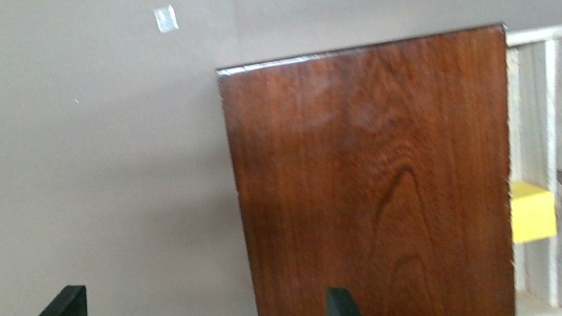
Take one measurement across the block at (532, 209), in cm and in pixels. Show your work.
Real span ~ 6.1 cm
Edge pixels: (532, 184), (534, 241)
Span in pixels = sqrt((534 - 532)**2 + (241 - 184)**2) = 57 px
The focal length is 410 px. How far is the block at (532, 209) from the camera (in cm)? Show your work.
Distance from the camera = focal length * real span / span in pixels = 410 * 6.1 / 57 = 43.9 cm
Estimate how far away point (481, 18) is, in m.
0.55
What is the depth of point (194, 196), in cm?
58.9
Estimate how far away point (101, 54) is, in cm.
54.8
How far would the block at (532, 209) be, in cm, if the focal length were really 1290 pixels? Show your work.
Distance from the camera = focal length * real span / span in pixels = 1290 * 6.1 / 57 = 138.1 cm
